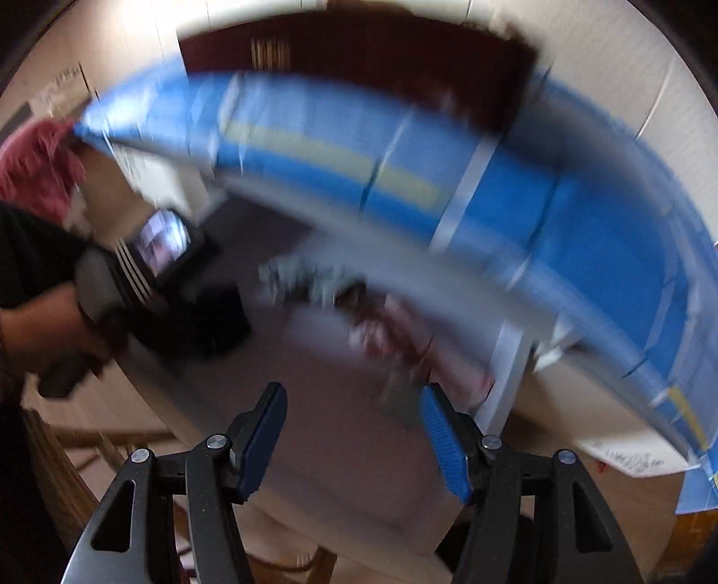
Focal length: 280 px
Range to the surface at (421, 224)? ~13.9 centimetres.
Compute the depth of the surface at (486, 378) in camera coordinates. ~27.7 centimetres.
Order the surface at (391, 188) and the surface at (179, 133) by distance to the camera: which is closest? The surface at (391, 188).
